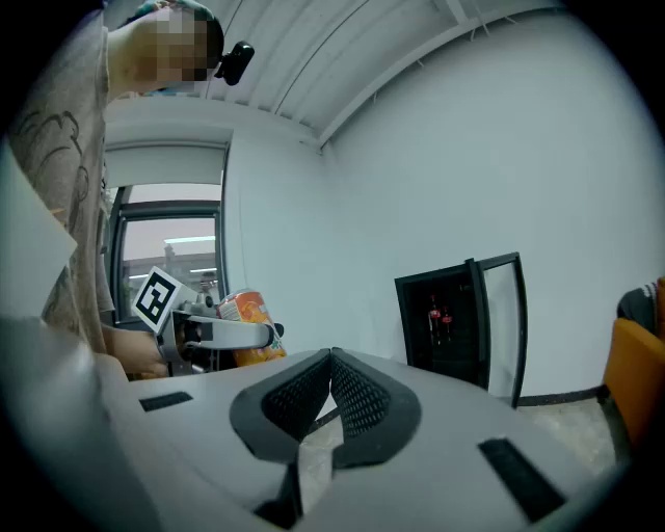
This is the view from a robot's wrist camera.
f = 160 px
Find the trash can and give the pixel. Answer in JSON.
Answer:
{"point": null}
Give a pixel on the held can, and its distance along the optical axis in cm. Answer in JSON.
Answer:
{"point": [248, 307], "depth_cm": 16.4}
